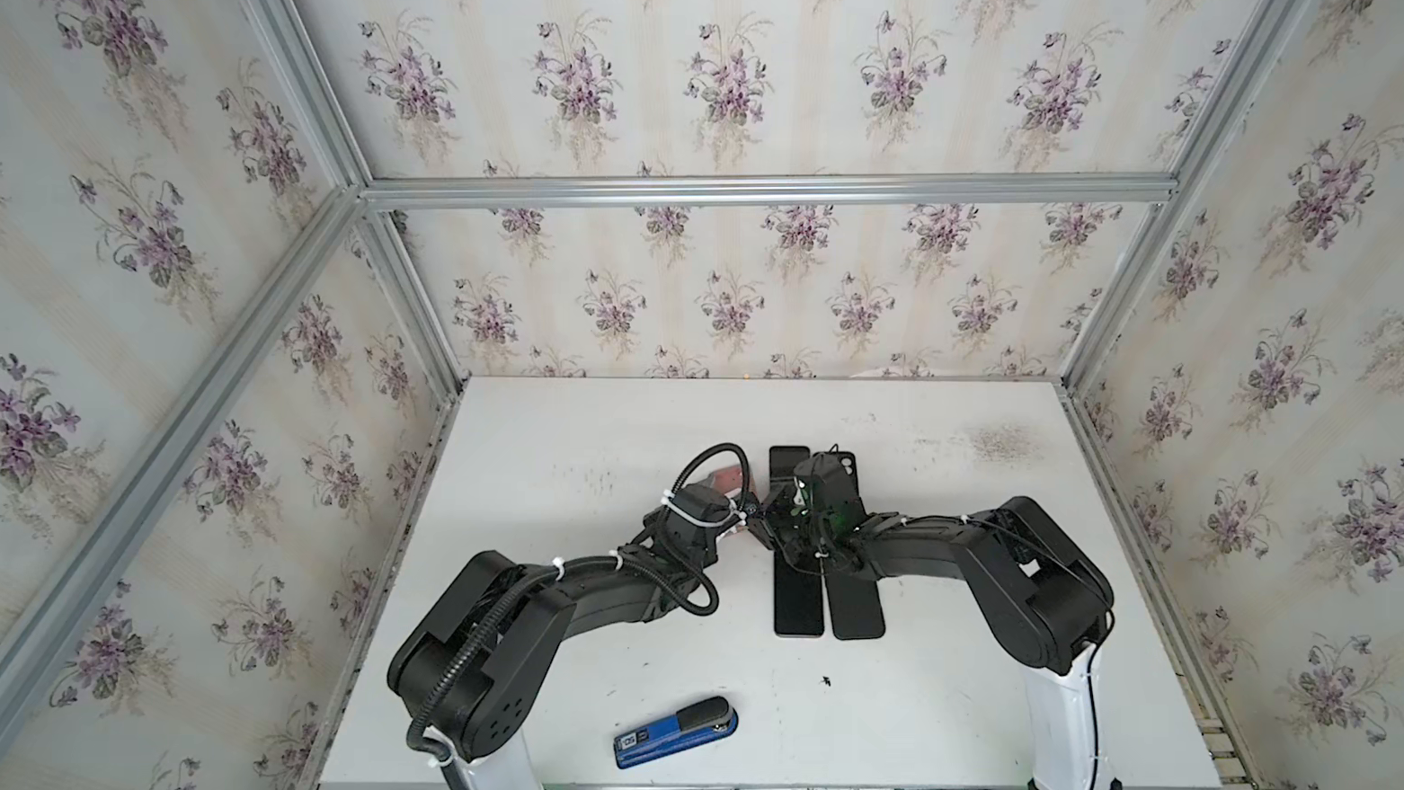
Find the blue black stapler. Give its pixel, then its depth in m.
(713, 716), 0.791 m
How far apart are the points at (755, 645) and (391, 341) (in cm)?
76.5
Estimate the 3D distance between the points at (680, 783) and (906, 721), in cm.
29.5
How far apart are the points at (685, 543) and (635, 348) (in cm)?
59.1
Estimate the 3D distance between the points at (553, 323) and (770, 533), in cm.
59.0
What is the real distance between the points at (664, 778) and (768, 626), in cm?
23.5
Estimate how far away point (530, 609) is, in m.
0.489
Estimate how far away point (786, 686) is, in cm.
87.5
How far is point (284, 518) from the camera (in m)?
0.826
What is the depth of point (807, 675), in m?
0.881
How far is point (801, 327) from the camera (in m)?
1.213
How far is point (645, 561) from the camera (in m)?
0.691
